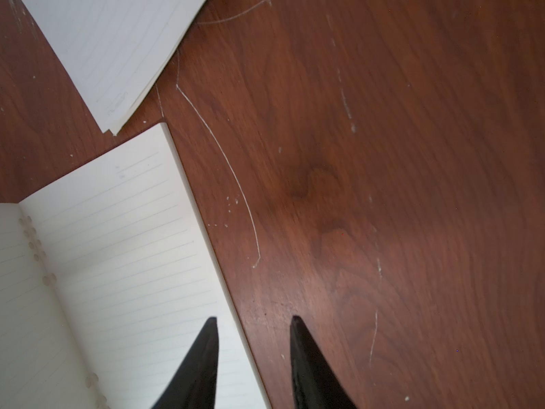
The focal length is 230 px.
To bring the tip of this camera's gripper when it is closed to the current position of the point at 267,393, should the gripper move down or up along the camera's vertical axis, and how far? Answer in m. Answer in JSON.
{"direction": "down", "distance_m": 0.070}

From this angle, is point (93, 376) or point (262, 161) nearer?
point (262, 161)

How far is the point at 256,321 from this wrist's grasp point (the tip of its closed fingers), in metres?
0.058

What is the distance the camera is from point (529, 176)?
11.0cm

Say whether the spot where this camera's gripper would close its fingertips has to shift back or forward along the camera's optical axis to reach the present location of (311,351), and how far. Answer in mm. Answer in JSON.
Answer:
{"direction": "back", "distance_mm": 21}

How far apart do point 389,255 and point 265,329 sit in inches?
3.40

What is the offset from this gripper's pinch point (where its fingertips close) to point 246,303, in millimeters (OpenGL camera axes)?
(-12, -10, -52)

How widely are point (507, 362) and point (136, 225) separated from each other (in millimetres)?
225

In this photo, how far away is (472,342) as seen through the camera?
0.127 metres

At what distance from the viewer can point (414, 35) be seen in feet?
0.356

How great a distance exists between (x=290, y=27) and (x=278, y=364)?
0.608ft

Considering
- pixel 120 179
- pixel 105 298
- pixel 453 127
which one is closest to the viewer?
pixel 453 127

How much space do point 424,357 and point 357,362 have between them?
0.116 ft

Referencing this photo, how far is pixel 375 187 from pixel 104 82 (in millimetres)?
174

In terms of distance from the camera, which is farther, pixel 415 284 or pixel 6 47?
pixel 6 47

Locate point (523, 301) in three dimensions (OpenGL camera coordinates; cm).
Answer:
(12.1, -4.4, -11.9)

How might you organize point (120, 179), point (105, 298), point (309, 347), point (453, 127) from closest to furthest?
1. point (309, 347)
2. point (453, 127)
3. point (120, 179)
4. point (105, 298)

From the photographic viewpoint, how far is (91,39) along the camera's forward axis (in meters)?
0.137

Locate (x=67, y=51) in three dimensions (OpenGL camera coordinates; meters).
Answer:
(-0.135, 0.094, -0.142)

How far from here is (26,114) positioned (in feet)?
0.515

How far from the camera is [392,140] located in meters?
0.117

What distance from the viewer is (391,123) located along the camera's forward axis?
0.116 metres

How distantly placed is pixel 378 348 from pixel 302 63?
153 mm

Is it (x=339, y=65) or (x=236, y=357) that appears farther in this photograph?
(x=236, y=357)

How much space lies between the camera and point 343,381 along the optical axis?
5.68 inches

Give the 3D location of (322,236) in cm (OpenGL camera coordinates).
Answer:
(2.7, -1.7, -13.2)

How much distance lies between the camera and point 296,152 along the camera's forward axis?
127mm
